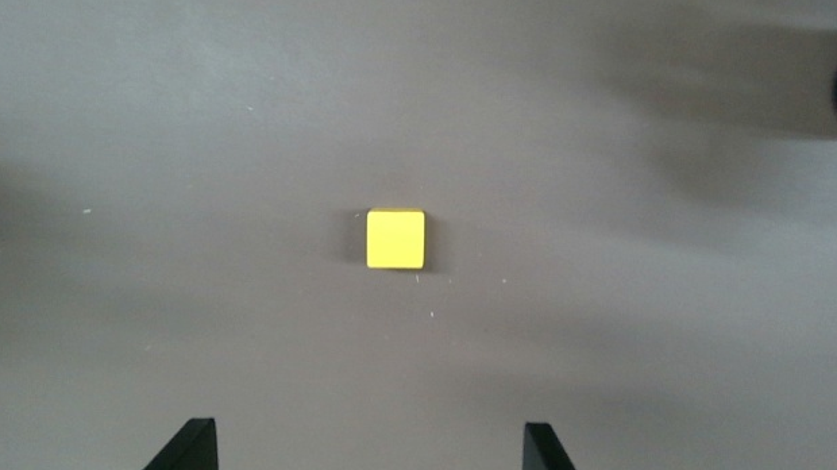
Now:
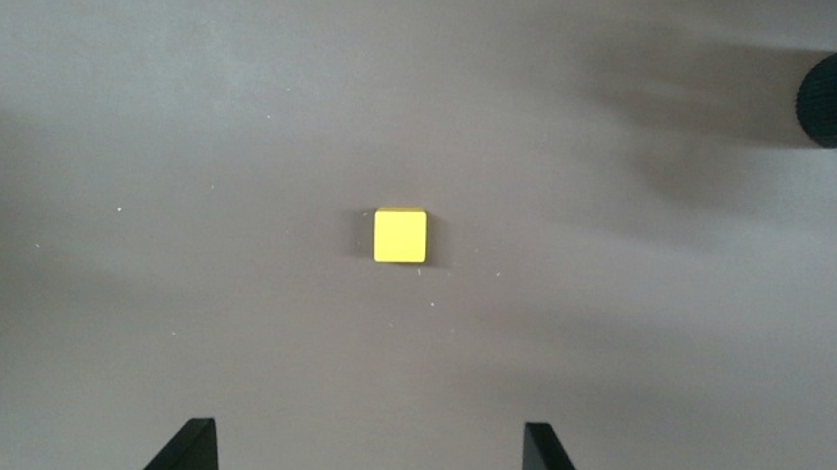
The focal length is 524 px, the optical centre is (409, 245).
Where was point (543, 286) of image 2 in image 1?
[553, 294]
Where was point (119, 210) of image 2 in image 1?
[87, 212]
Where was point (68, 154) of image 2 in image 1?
[30, 151]
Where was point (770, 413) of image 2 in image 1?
[803, 432]
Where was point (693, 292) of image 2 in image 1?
[718, 299]
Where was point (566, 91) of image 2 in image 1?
[578, 78]
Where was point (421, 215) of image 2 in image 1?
[419, 216]
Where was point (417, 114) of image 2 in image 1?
[414, 104]
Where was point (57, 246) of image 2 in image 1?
[20, 252]
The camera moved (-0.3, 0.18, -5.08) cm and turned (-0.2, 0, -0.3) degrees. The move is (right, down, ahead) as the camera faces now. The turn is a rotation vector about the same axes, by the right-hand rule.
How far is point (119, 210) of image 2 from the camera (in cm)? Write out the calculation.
Same point in image 1: (87, 212)
Lens distortion: small
Without the rotation = (87, 212) rotated by (0.2, 0, 0.3) degrees = (87, 208)
Parallax in x = 87 - 119 = -32 px
Pixels from centre = 87 - 409 = -322 px
Depth = (focal length · move right - pixels from centre · move ahead) / parallax = (524 · (-0.3) - (-322) · (-5.08)) / (-32) = (-157.2 - 1635.76) / (-32) = -1792.96 / (-32) = 56.0 cm
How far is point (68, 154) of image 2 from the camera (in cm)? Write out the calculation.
Same point in image 1: (30, 151)
Lens distortion: small
Without the rotation = (30, 151) rotated by (0.2, 0, 0.3) degrees = (30, 147)
Parallax in x = 30 - 68 = -38 px
Pixels from centre = 30 - 409 = -379 px
Depth = (focal length · move right - pixels from centre · move ahead) / parallax = (524 · (-0.3) - (-379) · (-5.08)) / (-38) = (-157.2 - 1925.32) / (-38) = -2082.52 / (-38) = 54.8 cm
